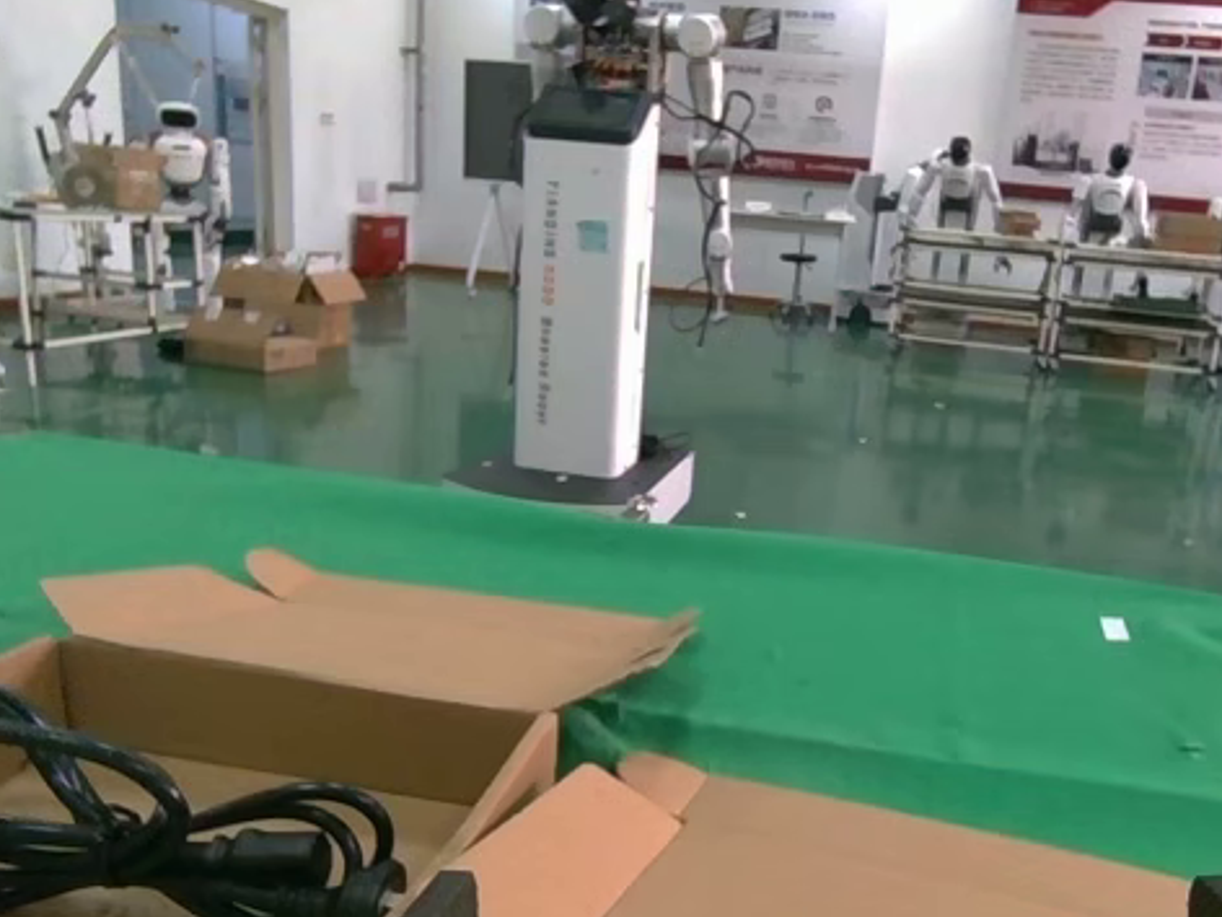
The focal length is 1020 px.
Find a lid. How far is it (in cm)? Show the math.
Pixel: (363, 633)
Endpoints: (58, 579), (647, 670)
Size in pixels = sqrt((647 - 58)^2 + (670 - 579)^2) = 596 px
Real size ≈ 31.7 cm
Depth = focal length * real size / size in pixels = 1020 * 31.7 / 596 = 54.3 cm
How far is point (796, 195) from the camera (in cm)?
661.3
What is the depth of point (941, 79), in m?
6.368
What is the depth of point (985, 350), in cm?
619.8
